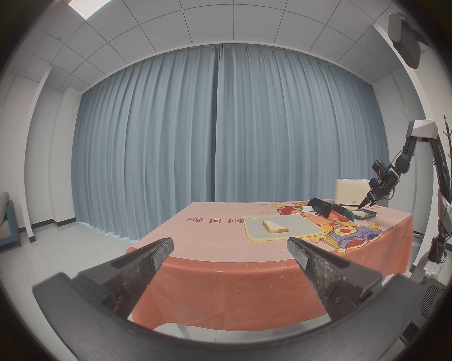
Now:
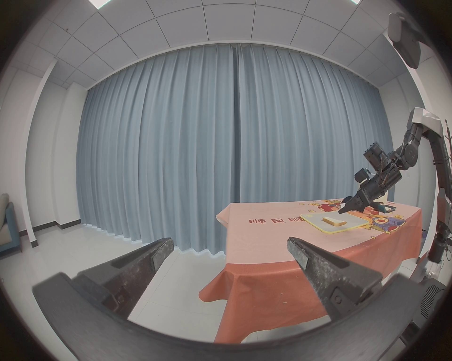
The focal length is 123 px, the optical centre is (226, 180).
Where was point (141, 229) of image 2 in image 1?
[128, 226]
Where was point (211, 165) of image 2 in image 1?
[188, 165]
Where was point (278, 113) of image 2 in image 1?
[256, 113]
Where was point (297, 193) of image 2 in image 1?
[276, 193]
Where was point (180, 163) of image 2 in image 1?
[160, 163]
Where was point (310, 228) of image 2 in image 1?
[239, 231]
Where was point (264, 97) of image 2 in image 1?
[243, 97]
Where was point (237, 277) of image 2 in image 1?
hidden
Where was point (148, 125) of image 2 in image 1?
[133, 128]
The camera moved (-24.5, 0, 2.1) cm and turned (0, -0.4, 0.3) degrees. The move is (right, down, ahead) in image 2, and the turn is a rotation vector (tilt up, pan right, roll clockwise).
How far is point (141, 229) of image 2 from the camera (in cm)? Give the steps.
Same point in image 1: (128, 226)
Lens distortion: too large to triangulate
Depth by eye ≈ 132.1 cm
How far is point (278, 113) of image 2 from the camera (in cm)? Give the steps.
Same point in image 1: (256, 113)
Lens distortion: too large to triangulate
Depth by eye ≈ 122.2 cm
